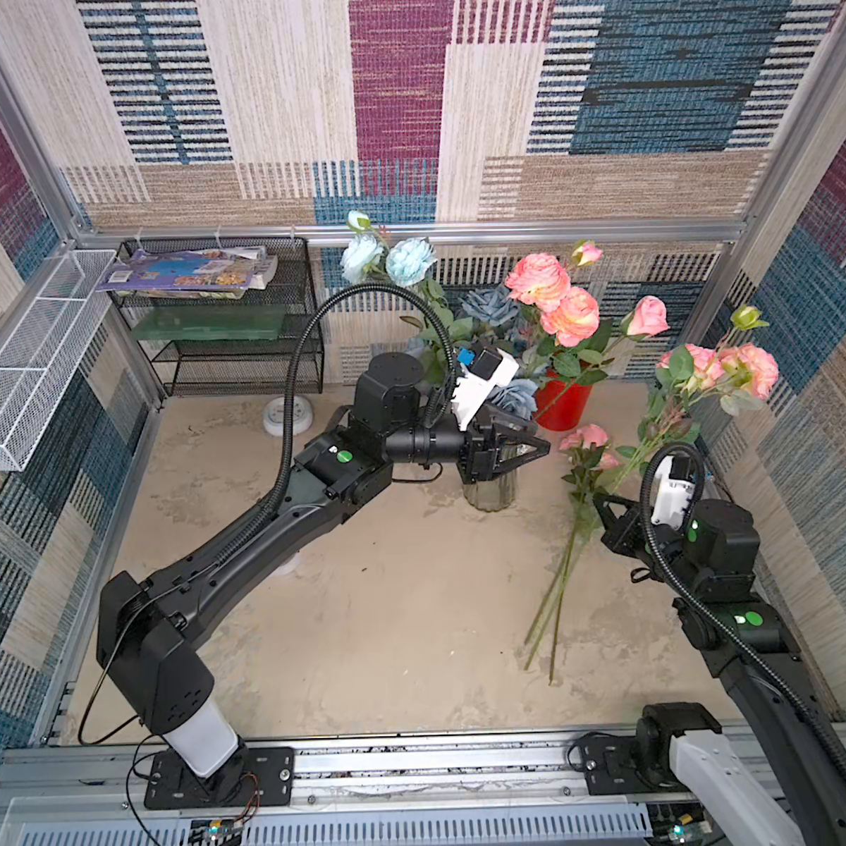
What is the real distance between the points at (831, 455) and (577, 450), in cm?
38.8
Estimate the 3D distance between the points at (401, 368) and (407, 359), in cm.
1.8
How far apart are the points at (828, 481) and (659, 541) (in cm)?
38.2
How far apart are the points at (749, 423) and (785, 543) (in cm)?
22.6
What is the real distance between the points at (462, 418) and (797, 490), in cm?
66.2
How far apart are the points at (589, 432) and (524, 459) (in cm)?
47.9
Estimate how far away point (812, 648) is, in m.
0.864
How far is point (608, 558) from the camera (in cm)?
68.2
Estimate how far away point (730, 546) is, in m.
0.548
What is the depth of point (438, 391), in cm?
52.9
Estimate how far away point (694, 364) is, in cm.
68.1
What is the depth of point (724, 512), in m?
0.582
